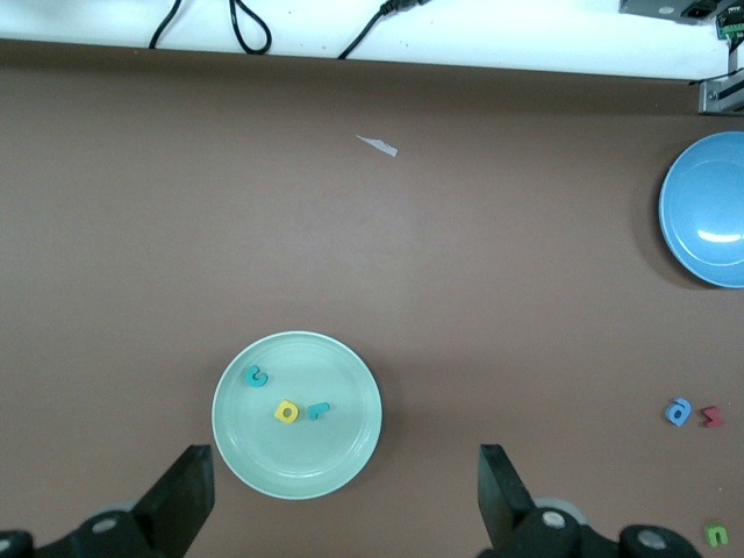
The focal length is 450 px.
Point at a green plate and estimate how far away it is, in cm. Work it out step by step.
Position in the image: (306, 458)
Edges: (237, 475), (356, 356)
Span in pixels = sqrt((356 - 237)**2 + (475 - 356)**2) = 168 px
True span ~ 19.6 cm
Depth = focal length * true span / span in pixels = 450 * 19.6 / 168 = 52.5 cm
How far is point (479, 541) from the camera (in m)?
0.563
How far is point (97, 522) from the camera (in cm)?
10.3
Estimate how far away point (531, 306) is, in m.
0.571
